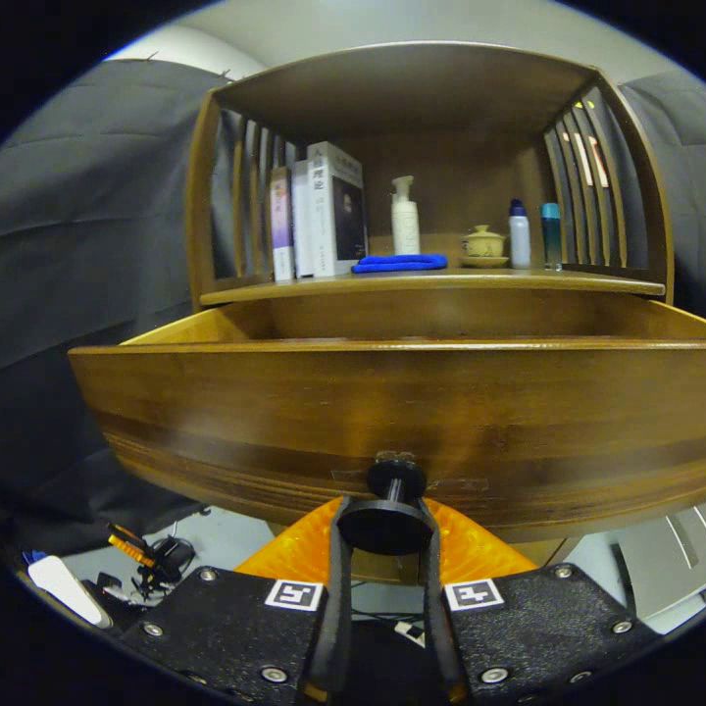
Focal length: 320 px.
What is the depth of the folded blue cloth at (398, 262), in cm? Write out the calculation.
Actual size ≈ 14.3 cm
Endpoints: (355, 265), (447, 260)
Apparent size = √((447 - 355)² + (265 - 260)²) = 92 px
Distance = focal length × actual size / apparent size = 320 × 14.3 / 92 = 49.7 cm
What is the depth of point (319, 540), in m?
0.097
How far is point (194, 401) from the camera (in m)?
0.143
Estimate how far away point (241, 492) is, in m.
0.167
